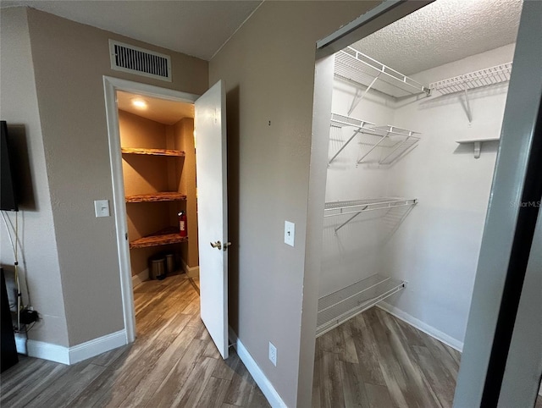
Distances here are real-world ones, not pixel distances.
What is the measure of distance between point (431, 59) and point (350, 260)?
183 cm

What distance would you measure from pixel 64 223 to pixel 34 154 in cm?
49

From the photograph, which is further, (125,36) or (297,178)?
(125,36)

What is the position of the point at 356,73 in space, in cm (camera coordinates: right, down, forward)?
(65, -100, 165)

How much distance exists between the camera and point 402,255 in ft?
7.30

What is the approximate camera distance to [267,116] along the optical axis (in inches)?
49.2

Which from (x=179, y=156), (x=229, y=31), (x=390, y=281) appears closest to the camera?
(x=229, y=31)

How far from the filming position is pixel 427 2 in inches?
25.5

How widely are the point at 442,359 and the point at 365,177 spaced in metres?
1.64

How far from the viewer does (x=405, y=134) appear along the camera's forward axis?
191 cm

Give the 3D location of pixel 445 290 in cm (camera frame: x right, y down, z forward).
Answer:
(156, 78, 195)

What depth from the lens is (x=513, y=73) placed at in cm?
29

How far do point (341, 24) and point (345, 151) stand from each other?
1.19 meters

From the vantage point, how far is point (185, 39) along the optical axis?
5.19ft

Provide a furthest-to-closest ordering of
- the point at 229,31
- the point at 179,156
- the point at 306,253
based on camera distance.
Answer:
1. the point at 179,156
2. the point at 229,31
3. the point at 306,253

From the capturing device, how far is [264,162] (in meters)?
1.31

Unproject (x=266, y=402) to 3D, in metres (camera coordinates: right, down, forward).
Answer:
(-0.03, 1.28, 1.40)

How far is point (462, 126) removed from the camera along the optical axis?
1.78 m

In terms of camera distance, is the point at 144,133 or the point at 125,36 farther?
the point at 144,133

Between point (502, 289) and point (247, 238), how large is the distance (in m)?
1.35

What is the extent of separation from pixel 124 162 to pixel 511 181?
10.7 feet

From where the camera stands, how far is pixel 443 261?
6.38ft

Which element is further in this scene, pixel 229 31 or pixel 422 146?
pixel 422 146
